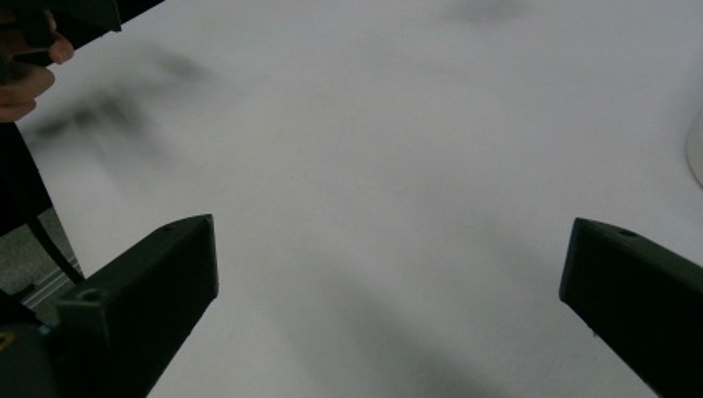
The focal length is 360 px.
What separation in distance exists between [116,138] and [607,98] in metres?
0.367

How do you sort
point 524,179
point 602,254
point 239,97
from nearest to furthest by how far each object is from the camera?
point 602,254
point 524,179
point 239,97

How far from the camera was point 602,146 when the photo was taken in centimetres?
18.6

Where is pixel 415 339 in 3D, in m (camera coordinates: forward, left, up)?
(0.155, -0.028, -0.061)

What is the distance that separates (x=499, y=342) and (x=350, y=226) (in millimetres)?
91

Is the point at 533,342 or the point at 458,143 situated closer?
the point at 533,342

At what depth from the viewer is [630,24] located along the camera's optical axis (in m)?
0.235

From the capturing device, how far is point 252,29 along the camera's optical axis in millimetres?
373

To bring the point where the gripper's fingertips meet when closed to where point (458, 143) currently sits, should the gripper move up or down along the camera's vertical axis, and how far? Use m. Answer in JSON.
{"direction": "up", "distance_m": 0.039}

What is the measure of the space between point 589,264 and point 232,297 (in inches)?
6.43

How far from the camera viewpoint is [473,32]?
0.894ft

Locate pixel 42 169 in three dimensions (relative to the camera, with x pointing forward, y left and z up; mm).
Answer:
(313, 270, 25)

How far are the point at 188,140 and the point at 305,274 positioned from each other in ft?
0.547

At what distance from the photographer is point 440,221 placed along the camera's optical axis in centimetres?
18.5

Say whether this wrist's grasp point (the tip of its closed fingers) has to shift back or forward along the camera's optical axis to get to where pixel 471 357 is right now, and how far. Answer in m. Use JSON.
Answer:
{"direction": "forward", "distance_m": 0.033}

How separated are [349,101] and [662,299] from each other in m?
0.222

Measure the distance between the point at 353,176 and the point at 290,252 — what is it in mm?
59

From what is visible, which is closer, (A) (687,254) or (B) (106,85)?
(A) (687,254)

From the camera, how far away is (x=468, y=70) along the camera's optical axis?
248 millimetres

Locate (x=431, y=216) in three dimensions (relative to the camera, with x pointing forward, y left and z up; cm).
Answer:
(18.8, -4.2, -0.9)

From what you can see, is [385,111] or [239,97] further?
[239,97]

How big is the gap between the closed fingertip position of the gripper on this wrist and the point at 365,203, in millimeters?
92

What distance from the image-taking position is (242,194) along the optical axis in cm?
23.3

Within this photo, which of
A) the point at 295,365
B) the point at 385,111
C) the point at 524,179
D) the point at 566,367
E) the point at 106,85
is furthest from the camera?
the point at 106,85

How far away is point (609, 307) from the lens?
78 mm

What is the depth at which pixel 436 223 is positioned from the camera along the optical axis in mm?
185

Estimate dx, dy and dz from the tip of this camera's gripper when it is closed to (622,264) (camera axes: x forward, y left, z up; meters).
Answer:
(-0.039, -0.047, -0.007)
